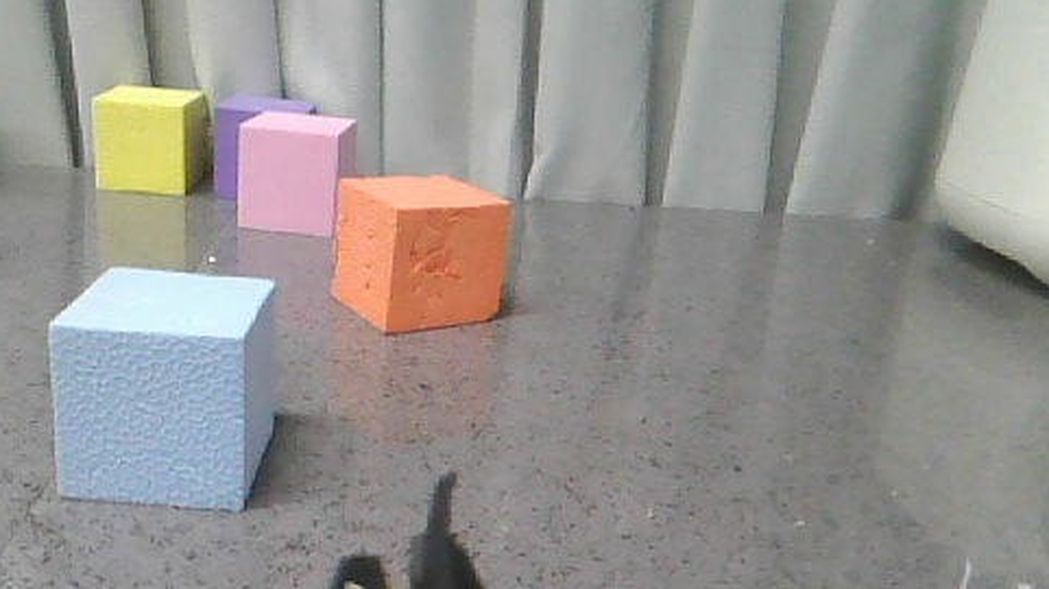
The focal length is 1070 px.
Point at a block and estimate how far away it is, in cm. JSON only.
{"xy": [162, 358], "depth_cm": 32.7}
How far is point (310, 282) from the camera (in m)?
0.565
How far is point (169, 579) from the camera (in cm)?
30.6
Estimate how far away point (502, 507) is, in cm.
35.5
